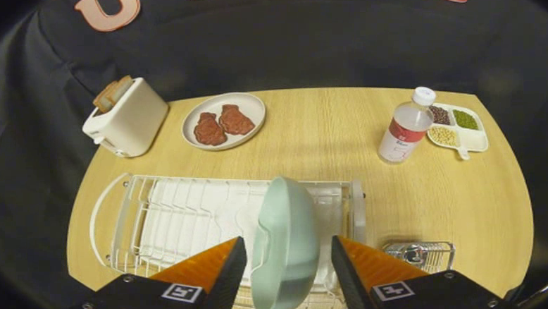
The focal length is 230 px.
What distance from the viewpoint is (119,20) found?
1.251ft

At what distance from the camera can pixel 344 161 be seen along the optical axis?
40.1cm

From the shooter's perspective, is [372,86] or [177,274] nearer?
[177,274]

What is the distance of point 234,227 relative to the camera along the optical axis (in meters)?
0.359

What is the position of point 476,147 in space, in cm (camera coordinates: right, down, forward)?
(41.8, -2.3, 34.2)

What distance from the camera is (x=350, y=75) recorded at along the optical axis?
499 millimetres

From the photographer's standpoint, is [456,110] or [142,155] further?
[142,155]

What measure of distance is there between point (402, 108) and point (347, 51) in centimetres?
24.9

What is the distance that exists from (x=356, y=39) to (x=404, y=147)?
0.931 feet

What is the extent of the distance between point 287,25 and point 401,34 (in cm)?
24.5

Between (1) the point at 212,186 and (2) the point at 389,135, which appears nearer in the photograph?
(2) the point at 389,135

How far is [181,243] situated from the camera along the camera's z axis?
1.177 ft

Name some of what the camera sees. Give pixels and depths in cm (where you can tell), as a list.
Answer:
- ribbed white drain tray [163,221]: 39.0 cm
- round pale-wood table [332,132]: 44.2 cm
- small chrome wire basket [424,252]
- pale green plate [286,245]

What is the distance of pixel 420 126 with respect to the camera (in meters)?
0.273

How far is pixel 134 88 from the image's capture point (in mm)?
448

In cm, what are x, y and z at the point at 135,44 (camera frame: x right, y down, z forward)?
(-36.5, -33.4, 45.9)

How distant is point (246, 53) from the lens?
482mm

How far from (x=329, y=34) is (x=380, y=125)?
243mm
